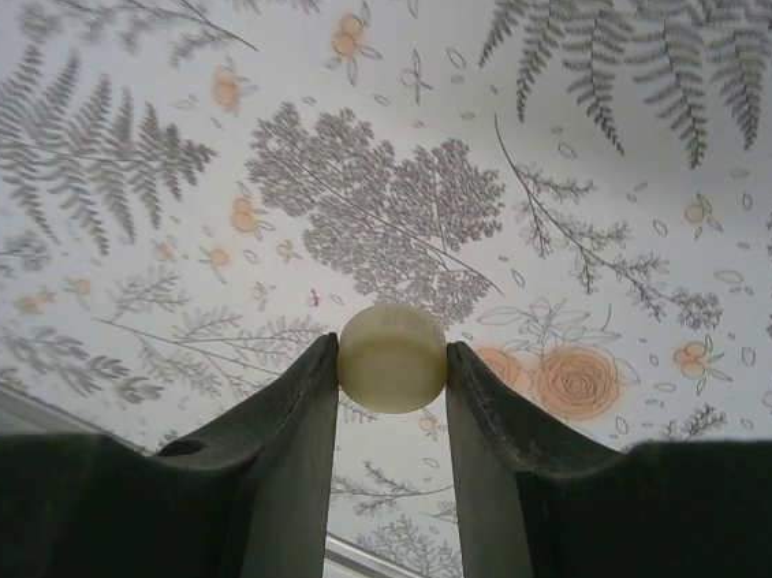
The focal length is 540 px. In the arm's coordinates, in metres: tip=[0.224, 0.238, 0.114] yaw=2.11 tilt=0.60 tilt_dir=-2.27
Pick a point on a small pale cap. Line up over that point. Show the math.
Small pale cap: pixel (391, 366)
Spot straight below the gripper: (392, 348)
Gap right in the image ~ 0.002 m
Gap up in the image ~ -0.001 m
Image right, in the arm's axes = (cos(yaw), sin(yaw)) = (cos(2.11), sin(2.11)) = (-0.513, 0.858)
Image up, in the arm's axes = (-sin(yaw), cos(yaw)) = (-0.858, -0.513)
Move = gap right * image right + gap up * image up = 0.002 * (-0.513, 0.858) + (-0.001) * (-0.858, -0.513) = (0.000, 0.002) m
Goal = tip + move = (0.224, 0.238) + (0.000, 0.002) = (0.224, 0.240) m
Length of the move = sqrt(0.000**2 + 0.002**2) = 0.002 m
Lined up already (within 0.02 m)? 0.002 < 0.02, so yes
